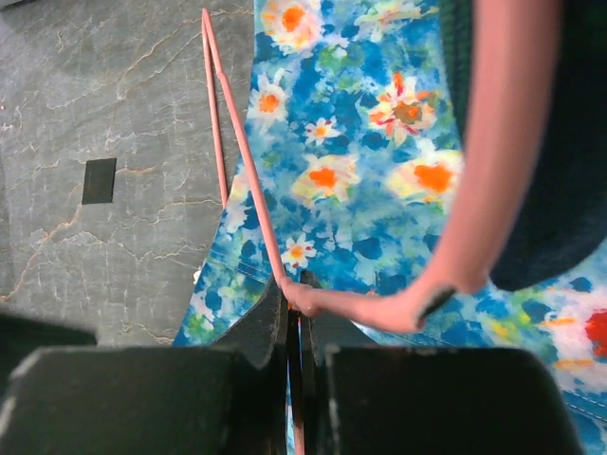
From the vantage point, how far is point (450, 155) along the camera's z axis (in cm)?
17.4

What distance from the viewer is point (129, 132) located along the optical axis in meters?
0.290

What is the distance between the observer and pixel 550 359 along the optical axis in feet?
0.483

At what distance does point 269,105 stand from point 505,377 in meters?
0.203

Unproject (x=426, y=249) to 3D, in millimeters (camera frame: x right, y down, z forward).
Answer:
(58, 10, 172)

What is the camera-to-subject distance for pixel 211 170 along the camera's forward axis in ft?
0.814

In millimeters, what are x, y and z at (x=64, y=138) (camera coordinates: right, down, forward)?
(-213, -81, 329)

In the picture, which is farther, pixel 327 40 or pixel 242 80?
pixel 242 80

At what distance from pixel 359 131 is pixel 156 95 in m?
0.174

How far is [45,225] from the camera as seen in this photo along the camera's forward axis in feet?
1.073

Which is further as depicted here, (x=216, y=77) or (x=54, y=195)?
(x=54, y=195)

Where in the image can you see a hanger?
[493,152]

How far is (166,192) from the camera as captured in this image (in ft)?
0.869

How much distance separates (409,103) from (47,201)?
320mm

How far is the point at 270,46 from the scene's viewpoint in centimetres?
21.2

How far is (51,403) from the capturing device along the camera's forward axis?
1.23 inches

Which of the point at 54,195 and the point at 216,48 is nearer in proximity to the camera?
the point at 216,48

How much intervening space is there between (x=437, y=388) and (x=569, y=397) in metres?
0.152
